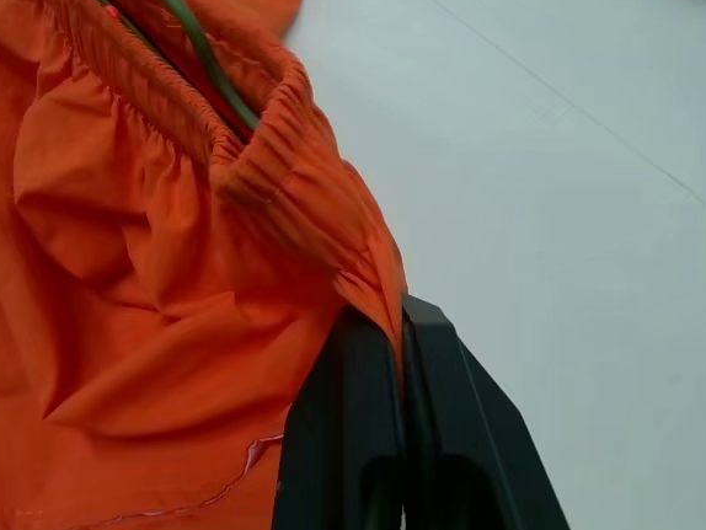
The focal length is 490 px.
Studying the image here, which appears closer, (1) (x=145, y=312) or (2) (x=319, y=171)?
(2) (x=319, y=171)

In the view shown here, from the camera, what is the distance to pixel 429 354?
6.9cm

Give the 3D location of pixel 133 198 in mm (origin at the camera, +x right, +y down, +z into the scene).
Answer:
(-60, -18, 128)

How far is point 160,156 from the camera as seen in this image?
0.124 m

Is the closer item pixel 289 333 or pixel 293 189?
pixel 293 189

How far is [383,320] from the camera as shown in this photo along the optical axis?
0.073m

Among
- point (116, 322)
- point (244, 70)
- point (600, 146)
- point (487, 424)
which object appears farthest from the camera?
point (600, 146)

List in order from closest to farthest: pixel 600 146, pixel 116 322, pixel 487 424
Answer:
pixel 487 424 → pixel 116 322 → pixel 600 146

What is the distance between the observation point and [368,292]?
75 mm

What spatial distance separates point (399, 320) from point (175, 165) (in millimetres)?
79

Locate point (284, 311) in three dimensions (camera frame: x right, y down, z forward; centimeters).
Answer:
(-1.6, 1.1, 11.0)

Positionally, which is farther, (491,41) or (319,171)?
(491,41)

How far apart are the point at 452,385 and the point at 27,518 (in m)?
0.109

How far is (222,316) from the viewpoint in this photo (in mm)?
113

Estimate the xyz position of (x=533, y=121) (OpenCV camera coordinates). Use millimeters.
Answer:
(108, -87, 292)

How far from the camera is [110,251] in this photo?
131 millimetres

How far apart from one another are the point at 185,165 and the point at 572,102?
274mm

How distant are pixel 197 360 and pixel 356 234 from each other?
6.1cm

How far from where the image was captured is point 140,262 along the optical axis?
12.7 centimetres

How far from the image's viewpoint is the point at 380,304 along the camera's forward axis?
0.247ft

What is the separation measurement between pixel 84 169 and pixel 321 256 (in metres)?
0.088

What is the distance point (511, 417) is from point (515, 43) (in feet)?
1.065

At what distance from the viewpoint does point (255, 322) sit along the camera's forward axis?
0.366ft
